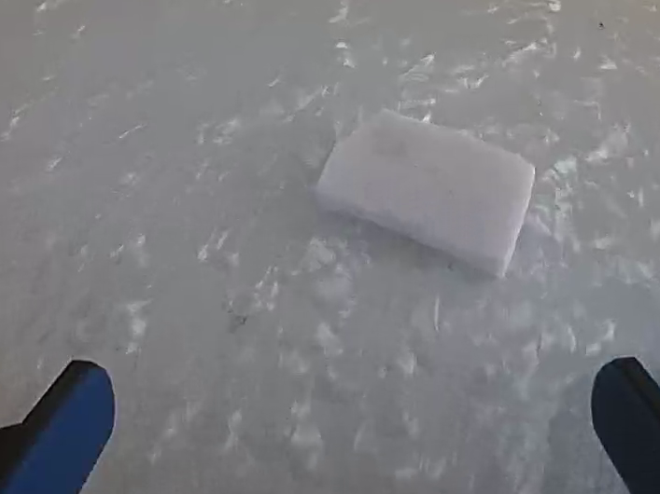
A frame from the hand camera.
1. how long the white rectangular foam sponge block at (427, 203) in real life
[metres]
0.086 m.
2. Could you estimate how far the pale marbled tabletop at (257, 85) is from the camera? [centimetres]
26.9 cm.
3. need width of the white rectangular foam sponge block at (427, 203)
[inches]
2.0 in.
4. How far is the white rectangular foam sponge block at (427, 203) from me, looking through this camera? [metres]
0.234 m.
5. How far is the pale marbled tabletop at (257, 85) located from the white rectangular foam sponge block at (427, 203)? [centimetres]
10.1 cm.
